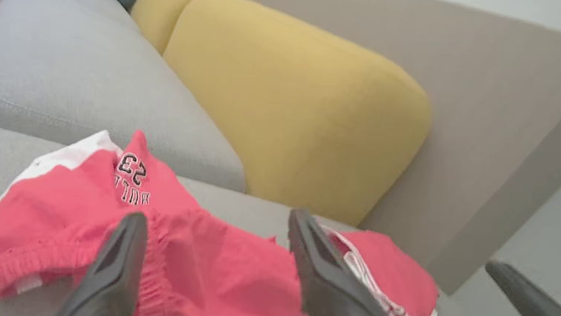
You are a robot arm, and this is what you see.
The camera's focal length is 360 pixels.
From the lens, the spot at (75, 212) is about 0.225 metres away.
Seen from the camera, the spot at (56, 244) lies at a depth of 0.190 metres.
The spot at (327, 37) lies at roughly 0.907 metres from the camera.
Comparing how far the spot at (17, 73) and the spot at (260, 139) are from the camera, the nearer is the spot at (17, 73).
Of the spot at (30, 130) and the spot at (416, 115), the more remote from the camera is the spot at (416, 115).
